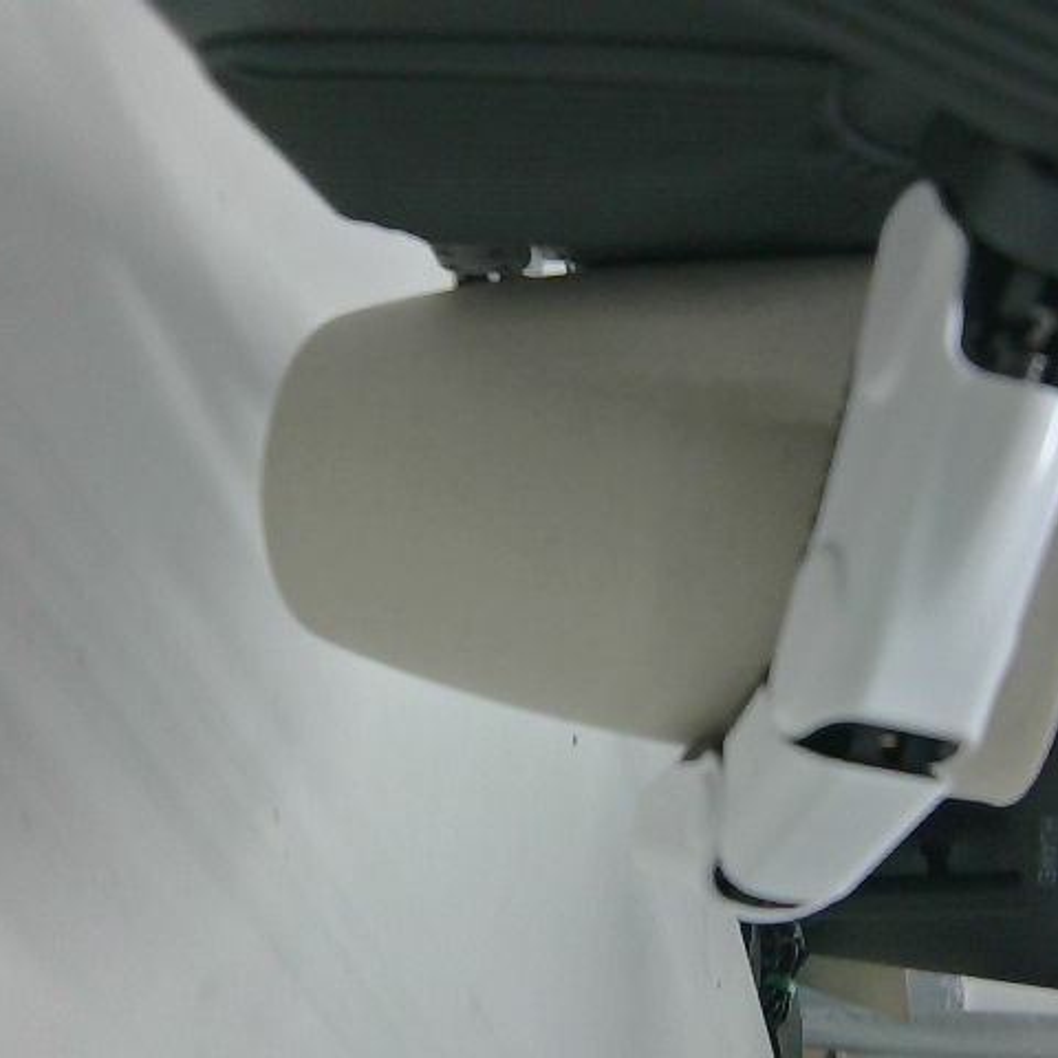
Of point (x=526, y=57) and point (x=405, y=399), point (x=405, y=399) is lower.
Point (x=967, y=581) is 0.162 metres above the table.
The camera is 0.156 metres above the table.
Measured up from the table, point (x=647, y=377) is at 0.132 metres.
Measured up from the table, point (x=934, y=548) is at 0.160 metres.
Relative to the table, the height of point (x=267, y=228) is 0.000 metres.
